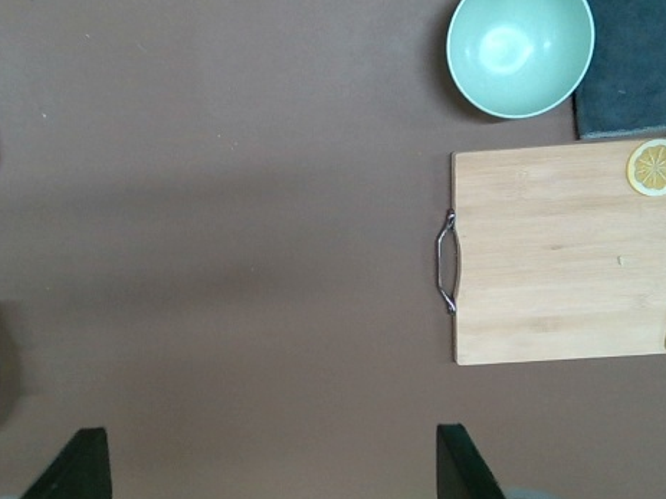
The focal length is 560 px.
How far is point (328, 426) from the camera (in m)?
0.651
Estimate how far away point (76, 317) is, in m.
0.628
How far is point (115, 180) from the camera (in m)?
0.590
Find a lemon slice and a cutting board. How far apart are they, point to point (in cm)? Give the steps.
Lemon slice: pixel (658, 164), depth ≈ 56.1 cm
Cutting board: pixel (571, 258), depth ≈ 58.8 cm
Difference in the image plane ≈ 12.3 cm
Depth difference = 58.8 - 56.1 = 2.7 cm
Distance = √(difference in the image plane² + depth difference²) = √(12.3² + 2.7²) = 12.6 cm
